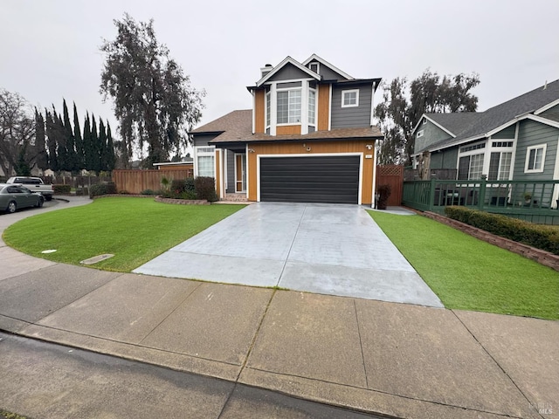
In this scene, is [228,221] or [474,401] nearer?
[474,401]

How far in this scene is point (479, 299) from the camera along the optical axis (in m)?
3.39

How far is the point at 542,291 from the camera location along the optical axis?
3.63 m

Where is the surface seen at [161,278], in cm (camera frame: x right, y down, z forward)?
(-200, 118, 402)

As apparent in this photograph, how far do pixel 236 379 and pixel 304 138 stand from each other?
11.1 meters

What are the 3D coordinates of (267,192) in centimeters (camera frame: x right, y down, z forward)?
(-64, -93, 1298)

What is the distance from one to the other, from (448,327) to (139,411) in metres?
3.20

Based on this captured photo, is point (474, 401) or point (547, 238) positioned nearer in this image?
point (474, 401)

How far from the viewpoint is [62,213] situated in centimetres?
1035

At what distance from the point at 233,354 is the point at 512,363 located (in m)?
2.66

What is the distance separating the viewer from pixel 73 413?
1788 mm

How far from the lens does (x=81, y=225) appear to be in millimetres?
7738

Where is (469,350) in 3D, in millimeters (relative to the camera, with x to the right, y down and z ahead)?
(1943, 1443, 2430)

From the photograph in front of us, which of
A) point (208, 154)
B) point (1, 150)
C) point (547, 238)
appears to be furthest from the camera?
point (1, 150)

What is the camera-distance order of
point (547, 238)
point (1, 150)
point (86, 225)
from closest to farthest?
point (547, 238) < point (86, 225) < point (1, 150)

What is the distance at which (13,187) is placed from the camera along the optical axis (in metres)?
12.2

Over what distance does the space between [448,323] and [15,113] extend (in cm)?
4498

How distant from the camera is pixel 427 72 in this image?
1156 inches

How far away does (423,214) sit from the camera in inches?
404

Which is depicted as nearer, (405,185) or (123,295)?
(123,295)

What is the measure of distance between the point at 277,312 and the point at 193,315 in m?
1.06

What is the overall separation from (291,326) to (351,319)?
0.76 meters

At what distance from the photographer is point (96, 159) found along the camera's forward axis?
35.6 metres
